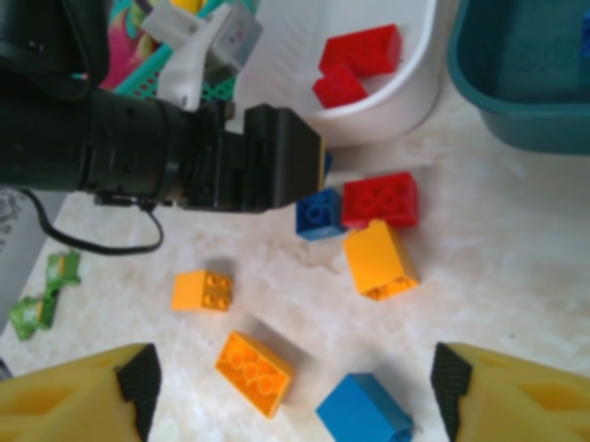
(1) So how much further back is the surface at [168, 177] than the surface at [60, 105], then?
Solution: ~0.033 metres
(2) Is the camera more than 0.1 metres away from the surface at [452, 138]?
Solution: Yes
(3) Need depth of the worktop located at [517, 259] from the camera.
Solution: ~0.207 metres
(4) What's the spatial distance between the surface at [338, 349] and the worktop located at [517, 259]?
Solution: ~0.126 metres
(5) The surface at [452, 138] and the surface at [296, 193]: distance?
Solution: ~0.123 metres
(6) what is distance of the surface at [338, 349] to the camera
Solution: ~0.250 metres
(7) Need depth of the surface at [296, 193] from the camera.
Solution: ~0.217 metres
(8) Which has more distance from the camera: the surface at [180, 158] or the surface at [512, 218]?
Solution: The surface at [512, 218]
